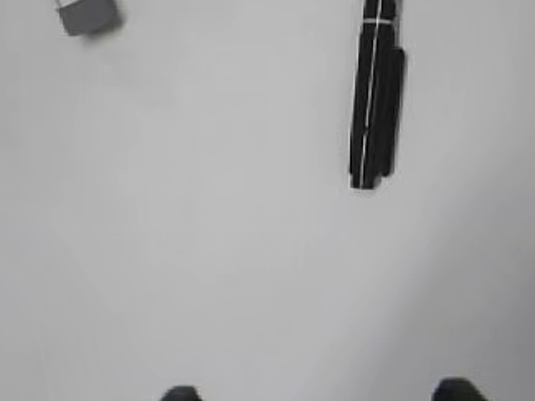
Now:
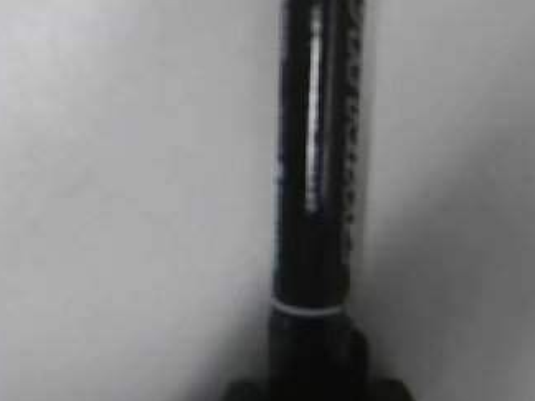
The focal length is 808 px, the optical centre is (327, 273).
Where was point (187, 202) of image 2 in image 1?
out of view
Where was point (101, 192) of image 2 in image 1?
out of view
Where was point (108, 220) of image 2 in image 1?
out of view
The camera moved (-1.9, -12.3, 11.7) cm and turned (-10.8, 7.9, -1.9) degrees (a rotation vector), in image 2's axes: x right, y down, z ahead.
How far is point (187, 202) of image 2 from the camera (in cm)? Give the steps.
Same point in image 1: out of view, so can't triangulate
Estimated depth: about 9.8 cm
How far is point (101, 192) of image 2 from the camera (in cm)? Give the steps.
Same point in image 1: out of view, so can't triangulate
Estimated depth: about 9.7 cm
